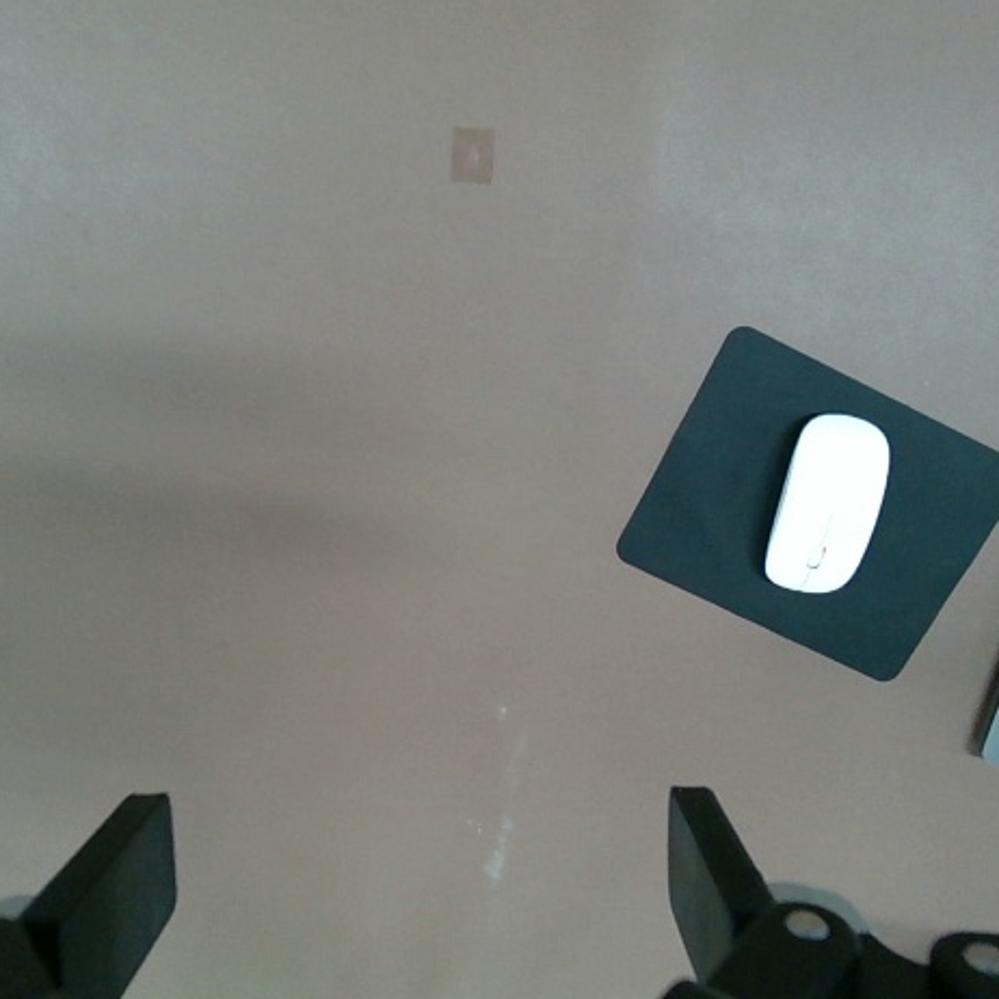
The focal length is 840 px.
Looking at this photo, what's the depth of the mouse seen at <840, 468>? In cm, please.
Answer: 49.1 cm
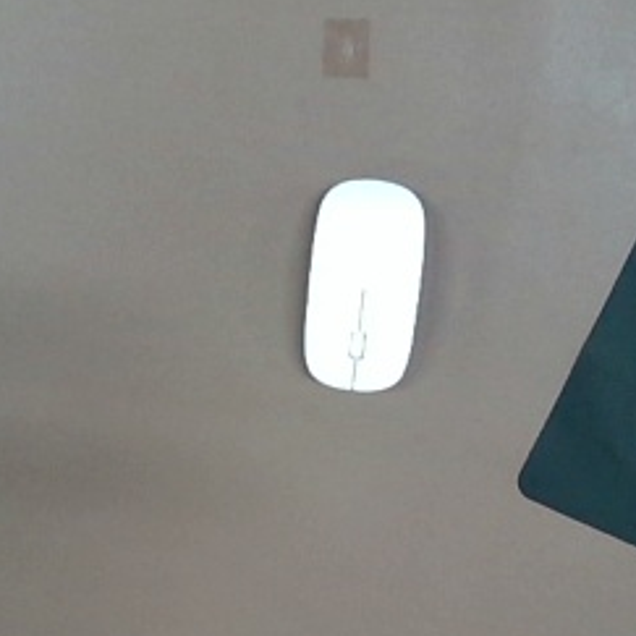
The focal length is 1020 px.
Looking at this photo, what's the depth of the mouse seen at <367, 239>? In cm, please.
Answer: 53.2 cm
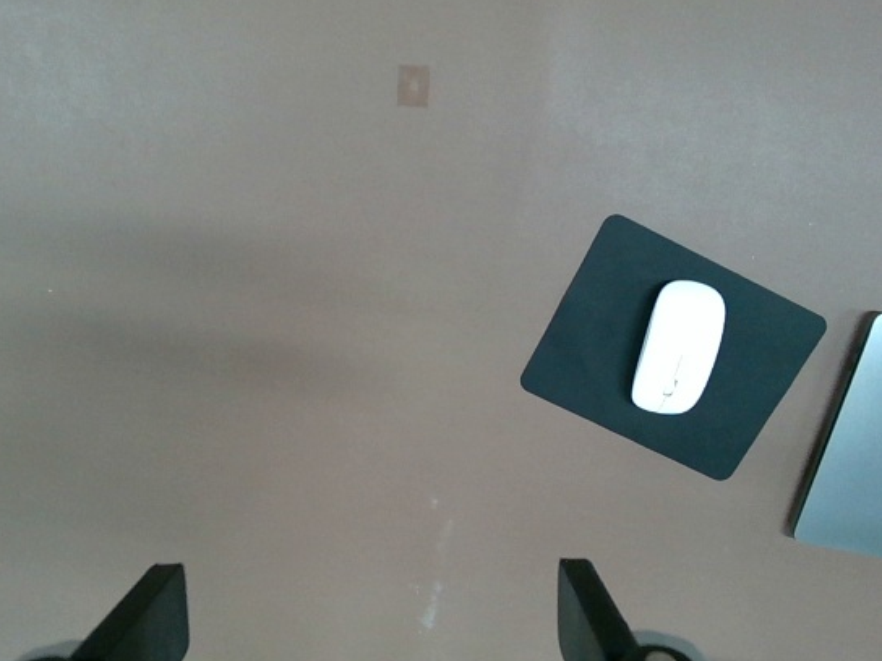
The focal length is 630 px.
Looking at this photo, what's the depth of the mouse seen at <689, 313>? In cm, please.
Answer: 49.2 cm
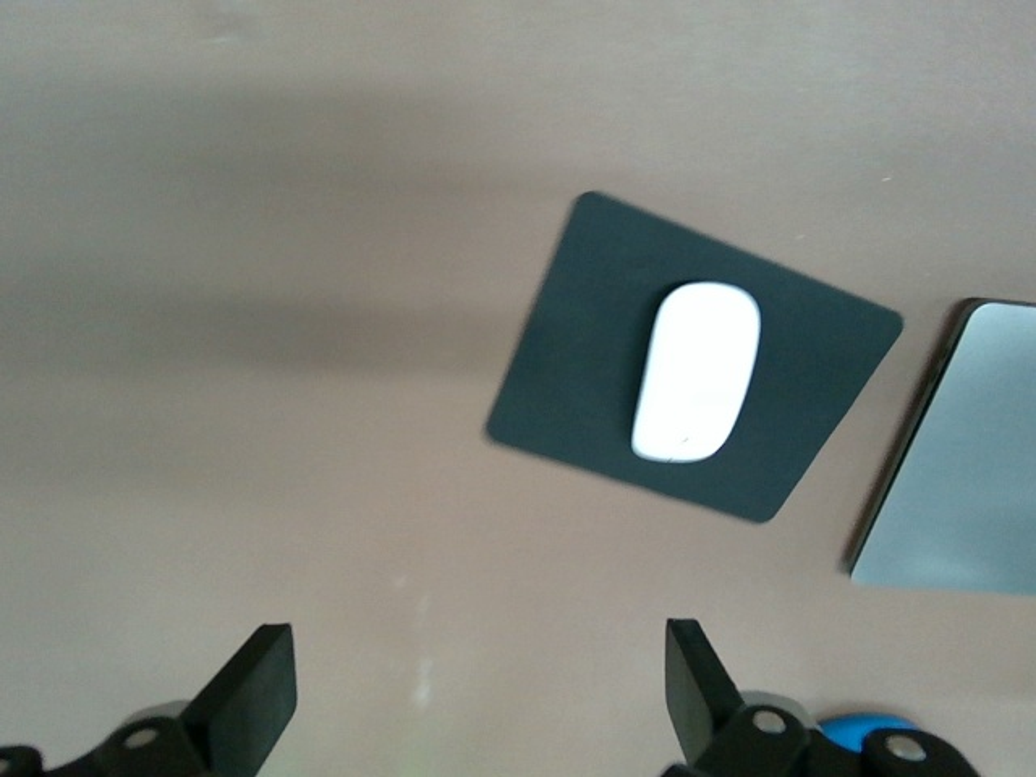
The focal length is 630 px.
Looking at this photo, what's the depth of the mouse seen at <703, 347>? In cm, please.
Answer: 34.0 cm
